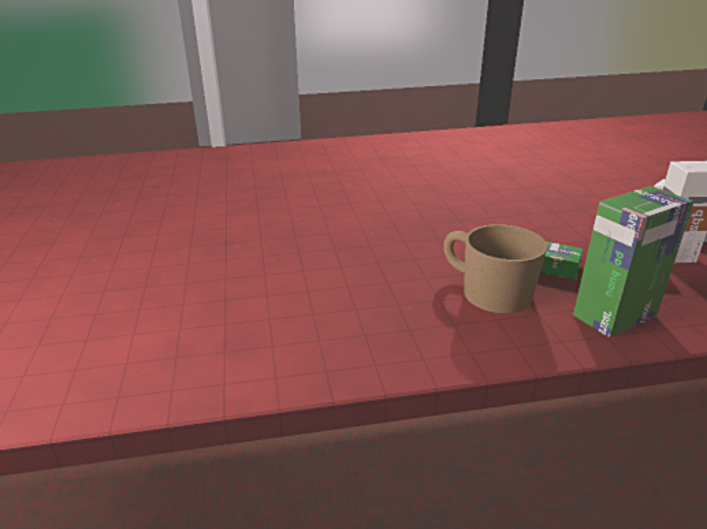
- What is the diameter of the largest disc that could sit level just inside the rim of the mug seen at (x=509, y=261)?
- 2.7 inches.
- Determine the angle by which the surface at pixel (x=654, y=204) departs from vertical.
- 90 degrees.
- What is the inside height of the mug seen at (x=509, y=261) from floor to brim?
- 2.2 inches.
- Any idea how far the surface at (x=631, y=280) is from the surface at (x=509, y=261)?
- 3.8 inches.
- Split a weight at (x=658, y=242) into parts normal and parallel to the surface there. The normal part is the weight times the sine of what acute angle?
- 0 degrees.
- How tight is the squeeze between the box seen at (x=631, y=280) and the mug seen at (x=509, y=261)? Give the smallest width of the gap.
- 1.4 inches.
